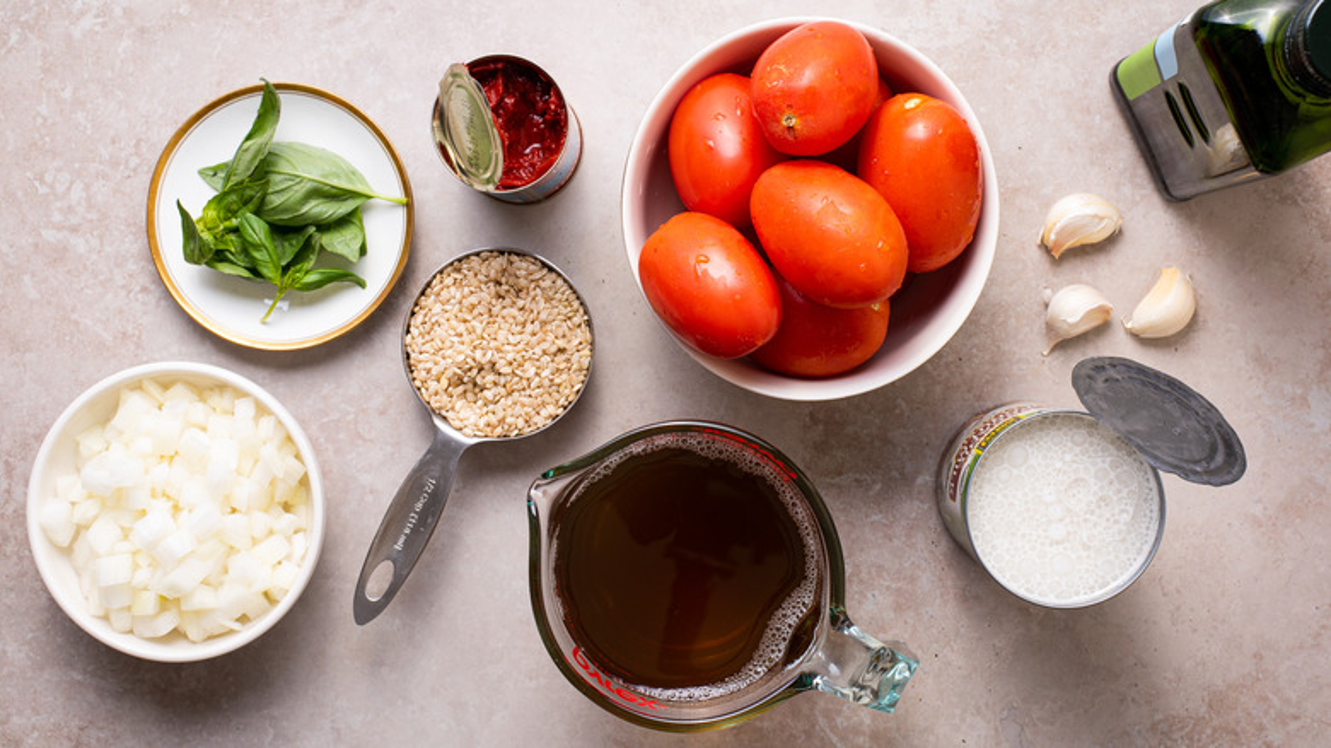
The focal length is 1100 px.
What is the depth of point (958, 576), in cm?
52.7
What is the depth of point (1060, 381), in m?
0.524
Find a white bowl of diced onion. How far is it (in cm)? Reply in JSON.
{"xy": [174, 509], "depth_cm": 50.6}
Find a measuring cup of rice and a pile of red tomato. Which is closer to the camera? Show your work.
Measuring cup of rice: at (478, 388), depth: about 51.7 cm
Pile of red tomato: at (806, 205), depth: about 39.8 cm
Compare the depths: 39.8 < 51.7
Closer: pile of red tomato
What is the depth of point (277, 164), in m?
0.510
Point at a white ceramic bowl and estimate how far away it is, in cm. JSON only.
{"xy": [908, 308], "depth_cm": 47.0}
